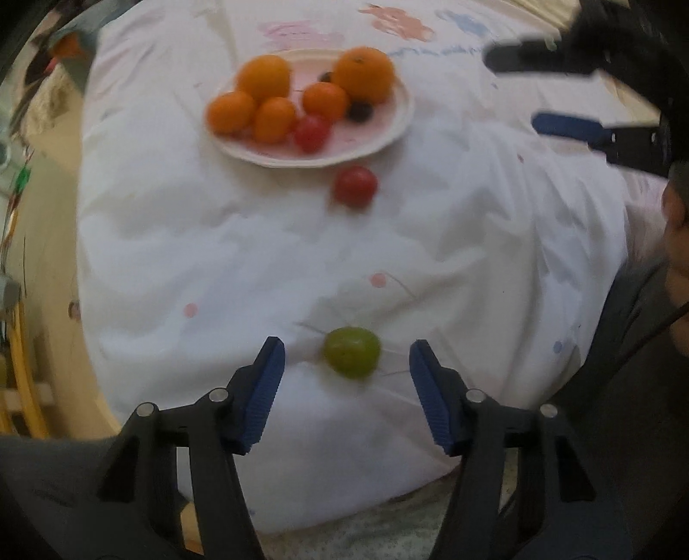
Sliding the red tomato located at (355, 187) over to the green fruit located at (350, 349) would move it in the image in this vertical direction: down.
the on-screen vertical direction for getting the green fruit located at (350, 349) to the plate located at (352, 141) is up
the green fruit located at (350, 349) is the destination; in depth from the camera, the plate located at (352, 141) goes closer
To get to the spot where the red tomato located at (355, 187) is, the white cloth located at (491, 234) should go, by the camera's axes, 10.4 cm to the left, 3.1 cm up and 0.2 cm forward.
The green fruit located at (350, 349) lies, in relation to the white cloth located at (491, 234), on the left side of it in the image.
compared to the plate located at (352, 141), the white cloth located at (491, 234) is more to the right in this shot.
